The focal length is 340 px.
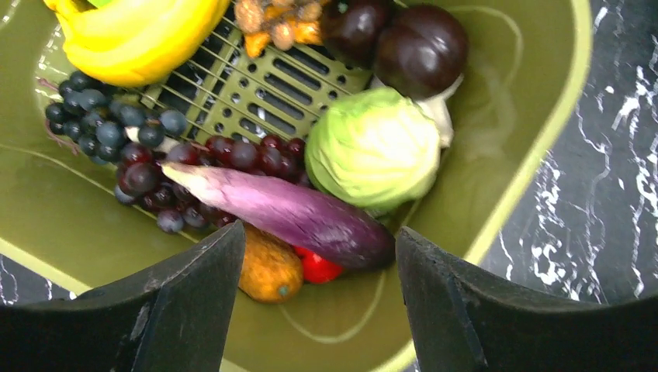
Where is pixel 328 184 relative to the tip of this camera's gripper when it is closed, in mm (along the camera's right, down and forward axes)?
(6, -22, 81)

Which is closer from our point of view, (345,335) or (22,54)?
(345,335)

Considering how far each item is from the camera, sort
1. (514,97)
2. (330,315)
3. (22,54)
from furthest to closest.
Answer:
(22,54) > (330,315) > (514,97)

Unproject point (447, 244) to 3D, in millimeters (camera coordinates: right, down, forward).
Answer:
(72, 32, 193)

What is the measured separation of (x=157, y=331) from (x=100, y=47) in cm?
24.8

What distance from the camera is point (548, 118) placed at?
6.53 inches

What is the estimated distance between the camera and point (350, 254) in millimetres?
223

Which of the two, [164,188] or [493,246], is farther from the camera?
[493,246]

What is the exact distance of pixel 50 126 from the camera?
280mm

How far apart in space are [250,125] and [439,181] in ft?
0.58

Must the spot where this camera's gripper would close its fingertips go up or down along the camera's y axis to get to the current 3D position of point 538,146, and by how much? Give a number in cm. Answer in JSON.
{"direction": "up", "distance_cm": 4.0}

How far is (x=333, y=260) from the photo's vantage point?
0.23 metres

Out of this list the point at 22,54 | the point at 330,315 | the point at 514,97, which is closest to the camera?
the point at 514,97

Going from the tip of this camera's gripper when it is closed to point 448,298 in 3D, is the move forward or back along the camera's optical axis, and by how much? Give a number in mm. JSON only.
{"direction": "back", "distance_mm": 66}

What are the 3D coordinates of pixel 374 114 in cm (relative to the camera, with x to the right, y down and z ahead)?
(3.3, -4.8, 21.3)

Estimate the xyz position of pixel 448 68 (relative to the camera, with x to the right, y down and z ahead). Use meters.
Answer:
(0.082, -0.079, 0.218)

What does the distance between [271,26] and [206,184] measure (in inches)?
5.87

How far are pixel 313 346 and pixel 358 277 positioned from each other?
7.5 cm

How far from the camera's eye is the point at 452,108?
0.28m

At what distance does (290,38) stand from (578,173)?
1.019 feet

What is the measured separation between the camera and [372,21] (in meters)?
0.24

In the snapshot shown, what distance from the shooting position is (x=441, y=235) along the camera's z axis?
20.7 cm

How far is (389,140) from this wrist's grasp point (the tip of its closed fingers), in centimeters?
9.2

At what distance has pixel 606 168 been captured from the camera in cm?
33.4

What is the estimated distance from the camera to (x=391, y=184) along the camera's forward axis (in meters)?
0.22

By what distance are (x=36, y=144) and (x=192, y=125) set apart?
12.0 centimetres

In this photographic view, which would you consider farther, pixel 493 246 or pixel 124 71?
pixel 493 246
